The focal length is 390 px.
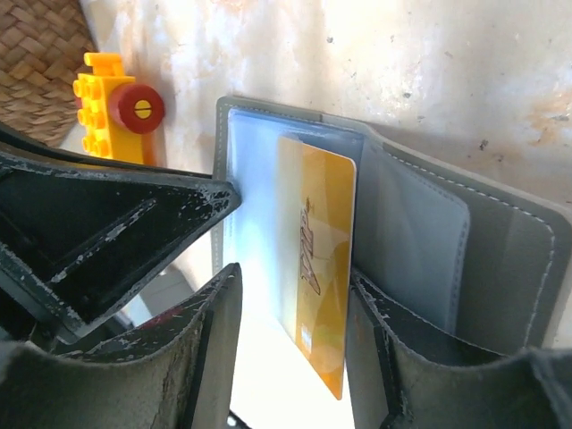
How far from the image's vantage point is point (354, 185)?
11.4cm

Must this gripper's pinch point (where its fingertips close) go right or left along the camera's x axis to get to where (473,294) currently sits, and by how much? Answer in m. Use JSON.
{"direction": "right", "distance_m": 0.052}

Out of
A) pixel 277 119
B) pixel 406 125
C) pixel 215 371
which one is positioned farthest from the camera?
pixel 277 119

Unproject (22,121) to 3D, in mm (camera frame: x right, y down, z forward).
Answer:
(-191, -67, 286)

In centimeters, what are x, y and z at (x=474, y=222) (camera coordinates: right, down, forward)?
(5.3, 0.2, 10.6)

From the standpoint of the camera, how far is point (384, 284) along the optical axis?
128 mm

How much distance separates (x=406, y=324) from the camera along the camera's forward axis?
86 millimetres

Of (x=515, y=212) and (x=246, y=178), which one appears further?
(x=246, y=178)

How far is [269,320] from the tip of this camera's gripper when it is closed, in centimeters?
3.7

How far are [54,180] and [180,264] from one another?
13.0 centimetres

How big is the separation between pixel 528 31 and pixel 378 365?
0.09 metres

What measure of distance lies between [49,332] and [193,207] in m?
0.07

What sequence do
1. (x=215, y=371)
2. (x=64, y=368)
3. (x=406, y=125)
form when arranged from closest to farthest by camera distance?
(x=64, y=368) < (x=215, y=371) < (x=406, y=125)

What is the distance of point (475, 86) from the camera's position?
0.350ft

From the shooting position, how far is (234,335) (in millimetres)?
124

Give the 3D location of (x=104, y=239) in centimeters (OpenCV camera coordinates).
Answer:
(-6.8, 0.9, 14.8)

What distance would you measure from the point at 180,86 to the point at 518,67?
0.16m

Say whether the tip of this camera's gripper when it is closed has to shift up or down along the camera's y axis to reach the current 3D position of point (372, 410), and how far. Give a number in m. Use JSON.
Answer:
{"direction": "down", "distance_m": 0.022}

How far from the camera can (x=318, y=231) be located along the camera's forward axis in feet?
0.43

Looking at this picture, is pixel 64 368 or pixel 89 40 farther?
pixel 89 40

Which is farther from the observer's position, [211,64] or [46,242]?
[211,64]

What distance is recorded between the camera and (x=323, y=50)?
5.50 inches

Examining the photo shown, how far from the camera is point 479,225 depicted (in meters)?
0.10

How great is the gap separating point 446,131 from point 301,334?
0.296 ft

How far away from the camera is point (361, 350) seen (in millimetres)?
98

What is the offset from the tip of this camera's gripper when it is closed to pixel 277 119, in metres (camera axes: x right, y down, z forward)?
(-0.005, -0.059, 0.005)
